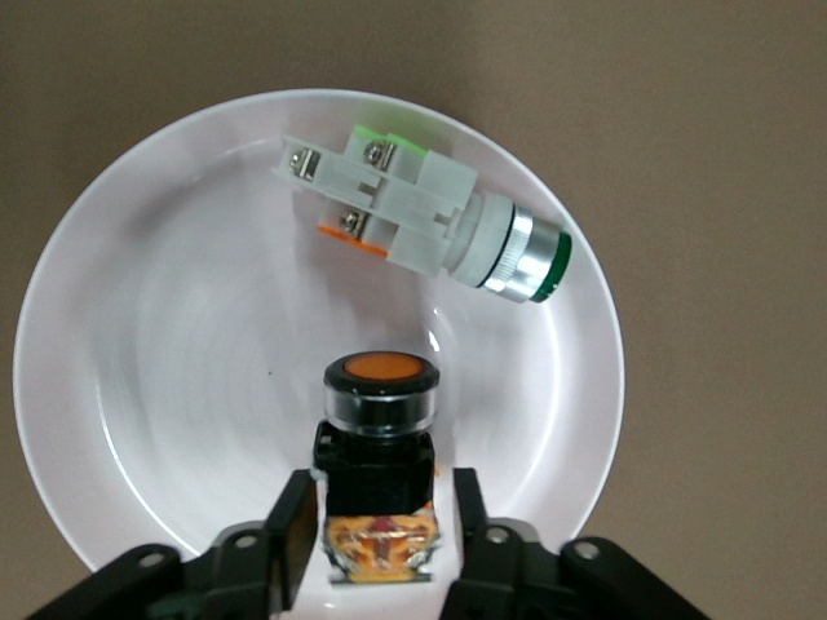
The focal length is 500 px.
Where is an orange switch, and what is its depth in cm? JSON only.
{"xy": [380, 439], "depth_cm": 14.1}
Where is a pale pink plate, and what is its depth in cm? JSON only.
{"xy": [78, 323], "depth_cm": 15.3}
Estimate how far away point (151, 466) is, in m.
0.169
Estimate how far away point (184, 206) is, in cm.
15.2
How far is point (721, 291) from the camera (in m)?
0.175
